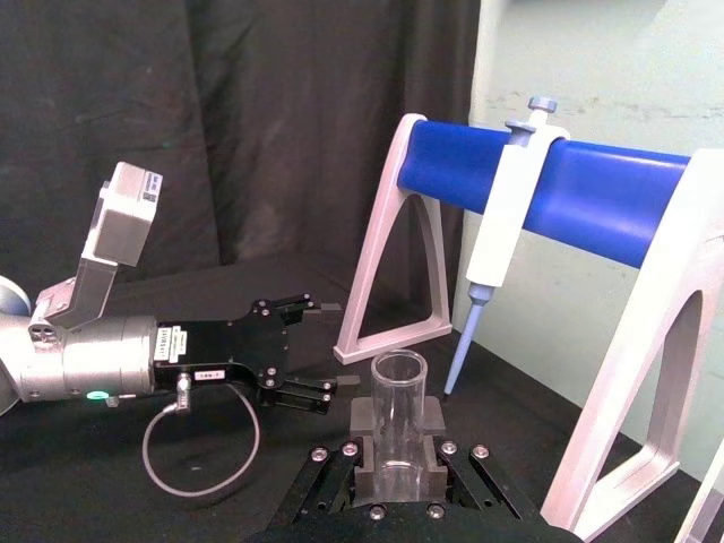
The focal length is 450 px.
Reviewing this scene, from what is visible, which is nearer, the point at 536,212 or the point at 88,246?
the point at 88,246

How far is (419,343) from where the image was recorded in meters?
0.567

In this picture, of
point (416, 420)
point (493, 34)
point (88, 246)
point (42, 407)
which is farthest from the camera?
point (493, 34)

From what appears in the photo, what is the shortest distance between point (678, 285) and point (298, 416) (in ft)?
1.083

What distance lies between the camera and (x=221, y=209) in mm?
738

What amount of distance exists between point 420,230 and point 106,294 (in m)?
0.711

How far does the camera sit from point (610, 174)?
28.6 centimetres

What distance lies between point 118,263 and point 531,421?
0.390 m

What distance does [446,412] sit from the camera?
0.449 meters

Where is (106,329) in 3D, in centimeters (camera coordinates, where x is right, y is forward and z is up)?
(-17.4, 30.2, -3.9)

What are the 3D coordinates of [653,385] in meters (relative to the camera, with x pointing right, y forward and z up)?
(0.451, 0.682, -0.174)

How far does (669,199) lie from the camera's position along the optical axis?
0.847ft

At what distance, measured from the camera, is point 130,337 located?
12.00 inches

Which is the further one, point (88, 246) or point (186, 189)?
point (186, 189)

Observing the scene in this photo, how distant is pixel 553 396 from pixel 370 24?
2.048 ft

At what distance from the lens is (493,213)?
1.051 feet

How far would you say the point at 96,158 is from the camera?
61.5 cm
